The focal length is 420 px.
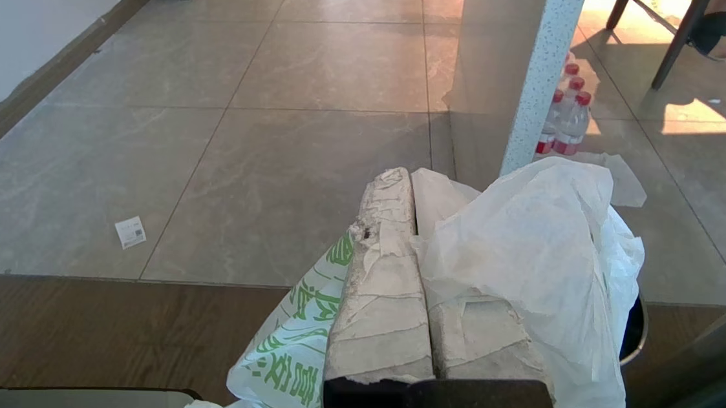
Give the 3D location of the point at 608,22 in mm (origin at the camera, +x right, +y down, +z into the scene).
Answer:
(1005, -745, 1676)

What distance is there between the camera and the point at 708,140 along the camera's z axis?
1.169 meters

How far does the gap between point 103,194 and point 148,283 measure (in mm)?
325

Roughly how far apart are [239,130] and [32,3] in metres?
0.781

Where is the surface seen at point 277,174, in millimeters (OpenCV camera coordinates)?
(-217, -75, 1069)

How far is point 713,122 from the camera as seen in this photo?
122.5cm

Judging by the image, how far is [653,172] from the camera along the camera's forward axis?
42.35 inches

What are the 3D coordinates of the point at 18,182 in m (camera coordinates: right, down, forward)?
(-0.873, -0.055, 1.077)

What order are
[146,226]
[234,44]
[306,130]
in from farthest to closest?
[234,44]
[306,130]
[146,226]

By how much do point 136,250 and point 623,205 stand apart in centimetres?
113.4

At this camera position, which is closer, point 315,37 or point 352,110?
point 352,110

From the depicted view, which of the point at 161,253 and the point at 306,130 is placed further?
the point at 306,130

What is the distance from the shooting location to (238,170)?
3.559 ft

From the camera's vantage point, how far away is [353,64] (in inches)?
56.73

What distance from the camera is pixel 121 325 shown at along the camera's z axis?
31.43 inches

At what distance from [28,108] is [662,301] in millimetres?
1754

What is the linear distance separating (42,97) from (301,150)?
2.907 ft

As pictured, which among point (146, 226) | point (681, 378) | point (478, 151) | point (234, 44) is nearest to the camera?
point (681, 378)

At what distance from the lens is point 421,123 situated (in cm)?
120.1

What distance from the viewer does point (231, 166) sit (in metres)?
1.094

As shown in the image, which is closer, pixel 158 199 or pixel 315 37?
pixel 158 199

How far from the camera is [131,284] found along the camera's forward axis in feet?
2.821

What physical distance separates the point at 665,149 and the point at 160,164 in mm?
1384
